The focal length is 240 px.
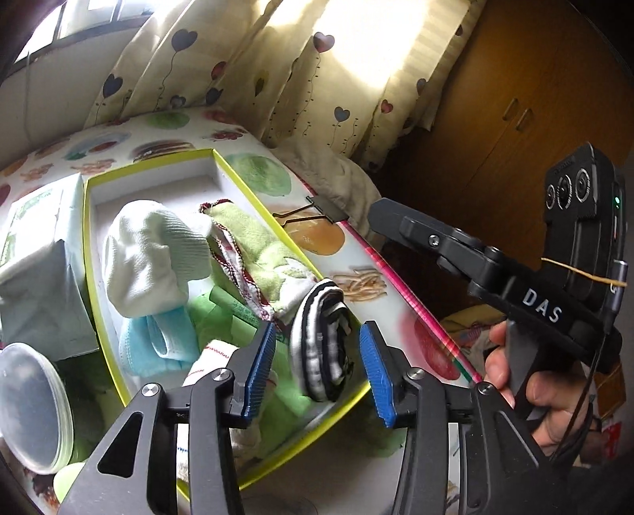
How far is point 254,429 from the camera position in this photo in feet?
0.322

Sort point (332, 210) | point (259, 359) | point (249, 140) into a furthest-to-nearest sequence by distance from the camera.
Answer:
1. point (249, 140)
2. point (332, 210)
3. point (259, 359)

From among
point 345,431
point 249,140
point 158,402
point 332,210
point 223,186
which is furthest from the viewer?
point 249,140

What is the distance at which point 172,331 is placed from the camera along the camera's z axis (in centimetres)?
12.0

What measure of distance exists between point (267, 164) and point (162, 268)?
0.249 m

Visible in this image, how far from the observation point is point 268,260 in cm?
16.7

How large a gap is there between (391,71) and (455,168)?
399mm

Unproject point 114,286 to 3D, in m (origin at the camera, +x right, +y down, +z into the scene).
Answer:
(-0.110, 0.011, 0.100)

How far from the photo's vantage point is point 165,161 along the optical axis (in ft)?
0.683

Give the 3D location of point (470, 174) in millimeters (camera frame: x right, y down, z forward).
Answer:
(538, -317, 673)

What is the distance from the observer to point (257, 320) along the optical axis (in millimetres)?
148

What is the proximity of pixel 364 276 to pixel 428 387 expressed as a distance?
0.176m

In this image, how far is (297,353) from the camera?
0.130m

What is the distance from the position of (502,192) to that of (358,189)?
52.7 centimetres

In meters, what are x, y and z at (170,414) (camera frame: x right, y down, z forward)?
(-0.049, 0.051, 0.061)

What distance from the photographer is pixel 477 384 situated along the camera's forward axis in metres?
0.066

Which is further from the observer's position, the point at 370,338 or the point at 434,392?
the point at 370,338

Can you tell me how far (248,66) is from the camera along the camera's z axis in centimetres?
40.7

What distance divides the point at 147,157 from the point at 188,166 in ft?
0.303

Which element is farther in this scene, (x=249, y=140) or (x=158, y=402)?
(x=249, y=140)

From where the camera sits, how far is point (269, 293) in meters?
0.154

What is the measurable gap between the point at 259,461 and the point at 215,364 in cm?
6.8
